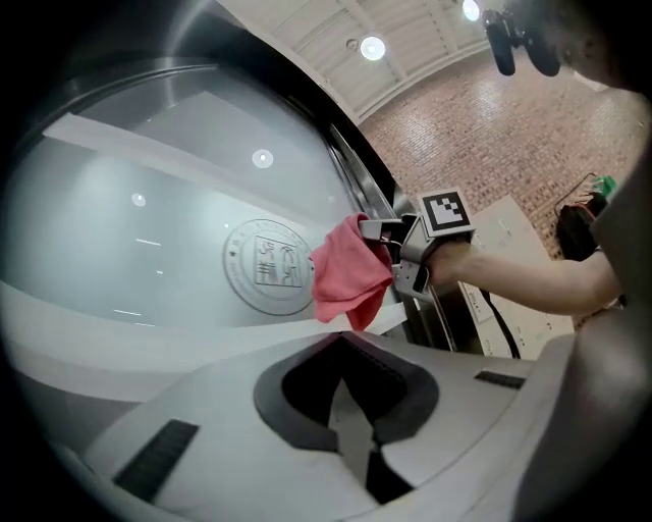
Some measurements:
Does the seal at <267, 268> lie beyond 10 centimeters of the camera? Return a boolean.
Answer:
True
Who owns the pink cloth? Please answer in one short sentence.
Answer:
The photo does not show who owns the cloth, so this cannot be determined.
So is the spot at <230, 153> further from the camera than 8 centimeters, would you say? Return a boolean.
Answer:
True
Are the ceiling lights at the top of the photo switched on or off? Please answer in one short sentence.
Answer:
The ceiling lights are switched on.
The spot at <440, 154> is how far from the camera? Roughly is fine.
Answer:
172 centimeters.
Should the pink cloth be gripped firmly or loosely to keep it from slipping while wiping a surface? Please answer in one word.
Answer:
Firmly
